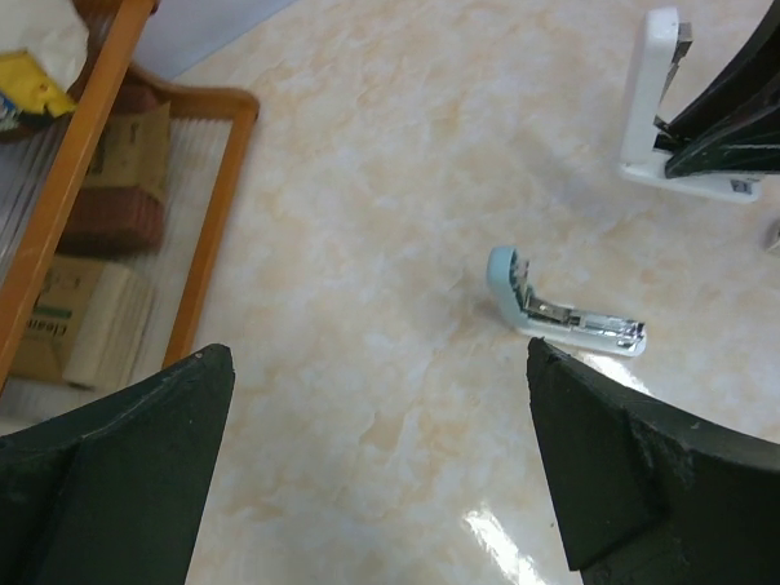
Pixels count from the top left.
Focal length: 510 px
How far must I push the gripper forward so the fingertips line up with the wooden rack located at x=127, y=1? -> Estimated 0.343 metres.
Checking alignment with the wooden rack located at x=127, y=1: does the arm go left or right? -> I'm going with left.
